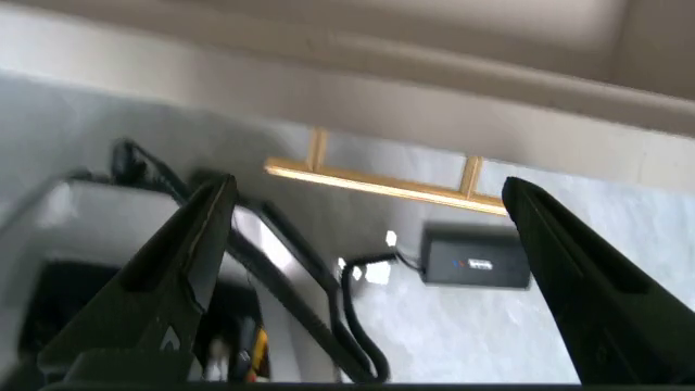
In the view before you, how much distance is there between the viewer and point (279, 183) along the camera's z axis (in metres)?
0.703

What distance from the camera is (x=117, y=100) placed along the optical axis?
2.173 feet

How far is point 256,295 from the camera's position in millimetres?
475

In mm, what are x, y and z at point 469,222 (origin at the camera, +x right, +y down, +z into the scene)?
(253, 59, 721)

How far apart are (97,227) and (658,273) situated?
105.4cm

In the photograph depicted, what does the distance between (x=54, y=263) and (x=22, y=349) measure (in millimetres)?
149

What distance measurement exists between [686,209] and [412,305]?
0.598 metres

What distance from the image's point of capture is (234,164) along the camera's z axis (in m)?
0.697

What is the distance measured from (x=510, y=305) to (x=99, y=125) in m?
0.919

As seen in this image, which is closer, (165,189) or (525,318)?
(165,189)

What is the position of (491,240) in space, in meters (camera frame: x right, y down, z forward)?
(0.293, 0.095, 0.708)

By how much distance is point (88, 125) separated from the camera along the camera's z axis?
679mm

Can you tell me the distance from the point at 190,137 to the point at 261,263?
359 mm

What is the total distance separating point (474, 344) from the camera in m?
0.794

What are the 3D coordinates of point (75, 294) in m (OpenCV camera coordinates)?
(-0.375, 0.142, 0.488)

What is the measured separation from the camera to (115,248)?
471 mm

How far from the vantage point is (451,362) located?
80.9 cm

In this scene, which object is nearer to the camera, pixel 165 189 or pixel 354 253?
pixel 165 189

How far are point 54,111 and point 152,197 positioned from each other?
1.358 ft

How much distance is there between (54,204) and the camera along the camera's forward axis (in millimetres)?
457

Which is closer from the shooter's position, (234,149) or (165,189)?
(165,189)
